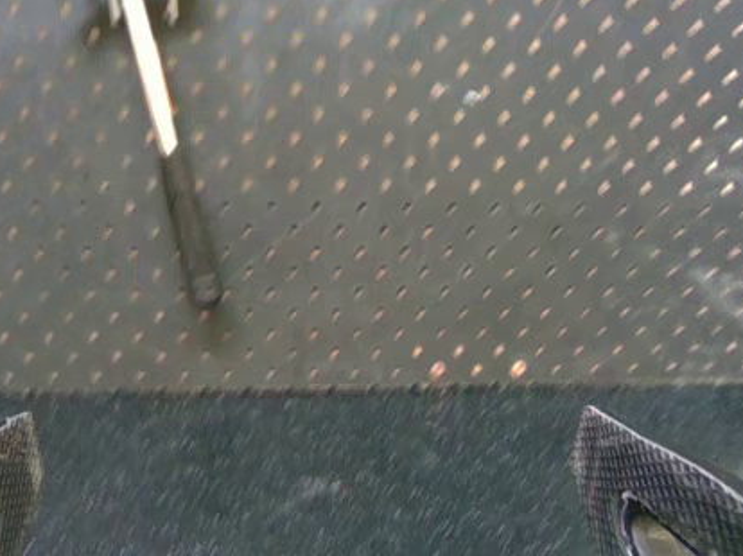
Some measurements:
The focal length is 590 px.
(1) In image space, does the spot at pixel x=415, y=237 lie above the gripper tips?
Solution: yes
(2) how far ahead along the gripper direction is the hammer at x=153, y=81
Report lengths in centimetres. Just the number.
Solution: 22
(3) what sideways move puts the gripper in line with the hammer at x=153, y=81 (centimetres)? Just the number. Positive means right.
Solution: -8
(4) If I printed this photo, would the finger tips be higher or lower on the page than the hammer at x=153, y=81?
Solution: lower
